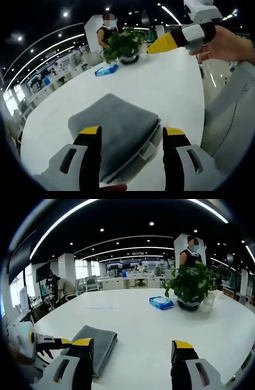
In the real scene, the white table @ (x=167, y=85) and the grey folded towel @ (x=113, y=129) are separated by 24cm, point to point.
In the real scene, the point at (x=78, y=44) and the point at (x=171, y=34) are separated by 652cm, point to point.
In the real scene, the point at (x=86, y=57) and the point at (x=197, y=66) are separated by 237cm, point to point.
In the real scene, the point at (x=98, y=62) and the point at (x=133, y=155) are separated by 244cm, point to point.
